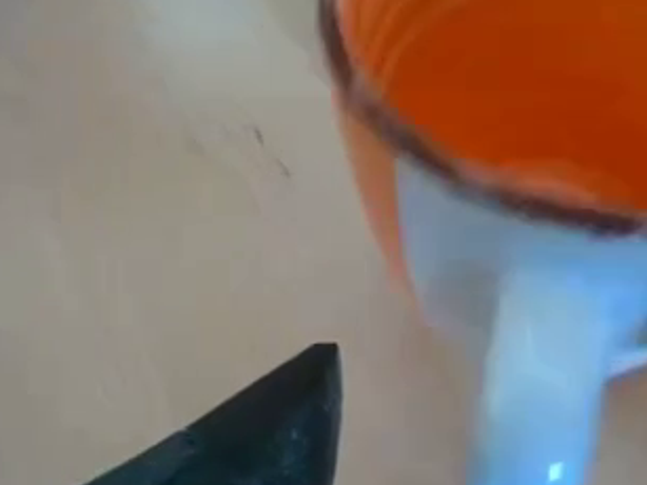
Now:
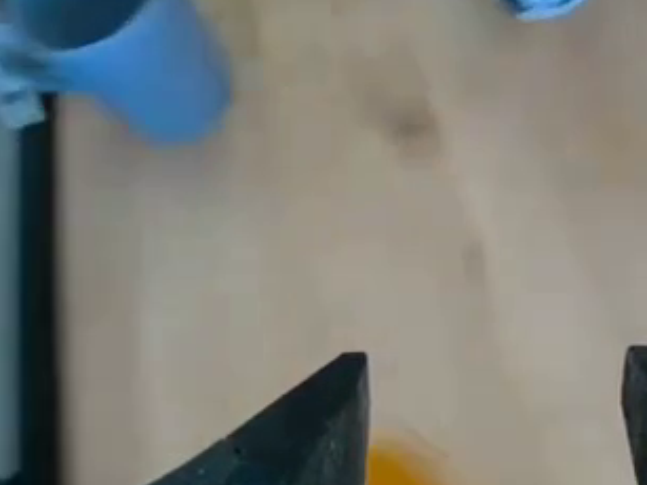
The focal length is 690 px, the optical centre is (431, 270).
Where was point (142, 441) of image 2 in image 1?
out of view
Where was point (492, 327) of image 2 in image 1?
out of view
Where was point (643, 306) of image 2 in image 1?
out of view
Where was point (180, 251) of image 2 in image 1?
out of view
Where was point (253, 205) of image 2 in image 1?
out of view
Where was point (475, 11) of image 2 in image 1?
out of view
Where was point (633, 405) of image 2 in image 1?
on the gripper
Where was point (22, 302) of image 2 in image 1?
out of view
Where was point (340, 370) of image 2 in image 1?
on the gripper
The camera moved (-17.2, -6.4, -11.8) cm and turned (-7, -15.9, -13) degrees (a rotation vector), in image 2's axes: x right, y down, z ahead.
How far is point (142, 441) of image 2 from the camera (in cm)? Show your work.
Match in image 1: out of view, so can't triangulate
Estimated depth ≈ 35.1 cm
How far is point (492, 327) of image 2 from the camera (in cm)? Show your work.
Match in image 1: out of view, so can't triangulate
Estimated depth ≈ 34.2 cm
